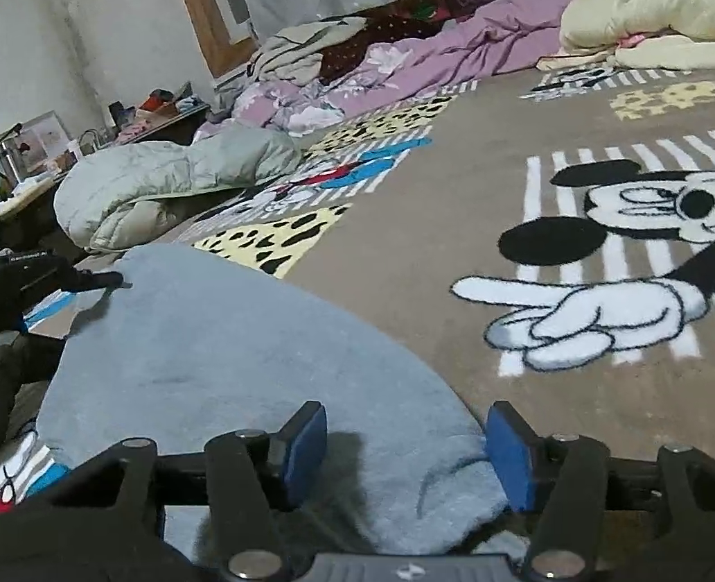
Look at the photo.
Camera-to-surface at (577,103) range in centimeters? A rough figure will do. -> 55
Camera-to-surface at (620,270) range in centimeters? A rough figure will do. -> 23
Camera-to-surface at (675,296) range in centimeters? A rough figure will do. -> 19
Camera-to-surface at (662,7) range in centimeters? A rough figure will do. -> 59
Camera-to-surface at (468,494) range in centimeters? A rough figure will do. -> 13
Camera-to-surface at (202,98) range in centimeters? A rough figure will do. -> 189
What's the camera depth reading for the surface at (676,75) in centimeters? A rough figure will do. -> 53
Distance, the surface at (675,296) to the surface at (577,103) in centimeters? A rough figure will do. -> 45
